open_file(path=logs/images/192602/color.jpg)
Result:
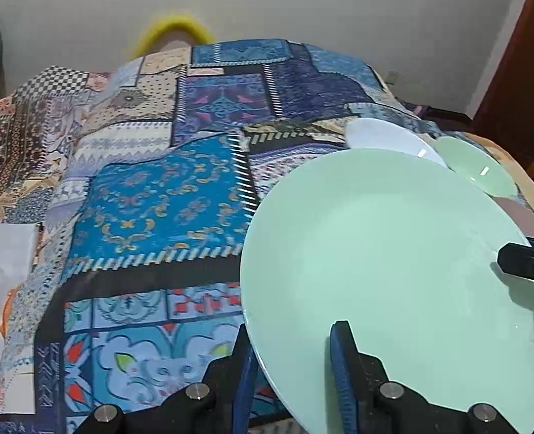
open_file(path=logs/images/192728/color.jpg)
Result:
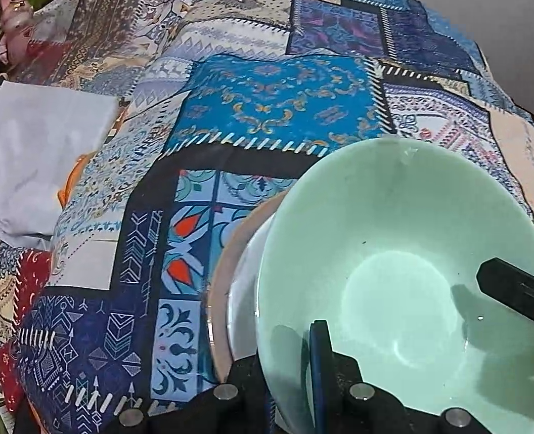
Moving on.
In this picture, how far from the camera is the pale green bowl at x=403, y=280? It's about 14.2 cm away.
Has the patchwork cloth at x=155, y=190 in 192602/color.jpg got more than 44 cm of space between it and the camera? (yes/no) no
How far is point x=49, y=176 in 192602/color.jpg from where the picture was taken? Estimated at 56.9 cm.
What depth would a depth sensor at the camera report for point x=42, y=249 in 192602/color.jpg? 36.6 cm, roughly.
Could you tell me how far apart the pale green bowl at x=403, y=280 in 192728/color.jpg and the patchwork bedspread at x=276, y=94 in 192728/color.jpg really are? About 21.8 cm apart.
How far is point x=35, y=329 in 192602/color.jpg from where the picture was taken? The depth is 20.6 cm.
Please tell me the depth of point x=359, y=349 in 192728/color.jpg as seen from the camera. I'd say 12.7 cm.
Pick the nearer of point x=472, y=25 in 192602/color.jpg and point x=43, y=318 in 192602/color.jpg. It looks like point x=43, y=318 in 192602/color.jpg is nearer.
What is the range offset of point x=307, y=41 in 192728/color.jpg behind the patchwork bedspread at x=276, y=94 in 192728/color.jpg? Point x=307, y=41 in 192728/color.jpg is farther by 19.1 cm.
